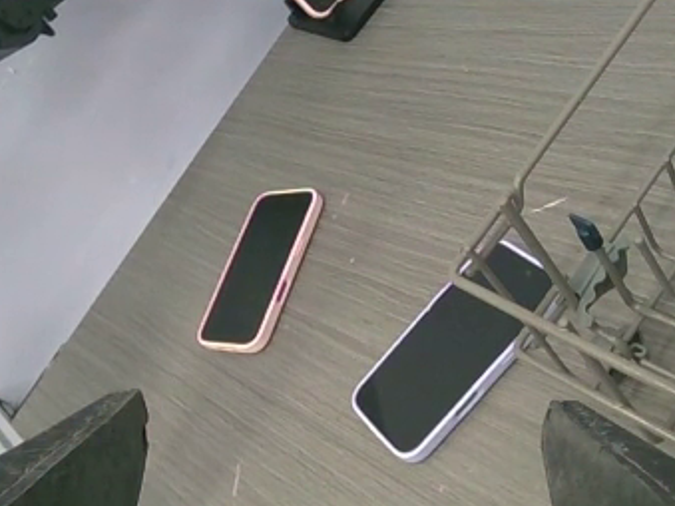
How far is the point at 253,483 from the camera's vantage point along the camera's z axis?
1.779 ft

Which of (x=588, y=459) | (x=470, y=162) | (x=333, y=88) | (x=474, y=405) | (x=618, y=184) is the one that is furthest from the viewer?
(x=333, y=88)

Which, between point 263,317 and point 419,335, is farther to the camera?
point 263,317

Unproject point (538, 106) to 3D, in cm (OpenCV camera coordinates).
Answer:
(14.8, -10.7, 57.9)

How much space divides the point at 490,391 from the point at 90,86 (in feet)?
1.807

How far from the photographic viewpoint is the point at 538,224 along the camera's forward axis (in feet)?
1.709

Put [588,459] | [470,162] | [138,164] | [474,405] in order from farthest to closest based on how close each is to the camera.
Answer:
1. [138,164]
2. [470,162]
3. [474,405]
4. [588,459]

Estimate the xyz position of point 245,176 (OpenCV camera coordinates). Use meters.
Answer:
(-0.087, -0.072, 0.755)

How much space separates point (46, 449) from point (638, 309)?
1.223 ft

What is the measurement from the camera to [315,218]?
652mm

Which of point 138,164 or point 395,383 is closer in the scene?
point 395,383

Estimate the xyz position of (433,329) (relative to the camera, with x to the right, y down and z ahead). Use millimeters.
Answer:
(63, 51, 510)

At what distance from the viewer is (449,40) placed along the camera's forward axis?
0.684 meters

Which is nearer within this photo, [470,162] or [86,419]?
[86,419]

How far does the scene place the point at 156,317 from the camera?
0.717m

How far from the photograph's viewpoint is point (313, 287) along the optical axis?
615mm

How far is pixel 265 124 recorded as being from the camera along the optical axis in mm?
781

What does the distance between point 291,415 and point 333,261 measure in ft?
0.425

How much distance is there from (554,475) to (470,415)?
342 mm

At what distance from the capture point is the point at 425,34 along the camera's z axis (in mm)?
707

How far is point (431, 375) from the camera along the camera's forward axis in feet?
1.610

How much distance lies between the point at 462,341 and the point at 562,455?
361 millimetres

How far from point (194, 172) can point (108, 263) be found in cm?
15.9
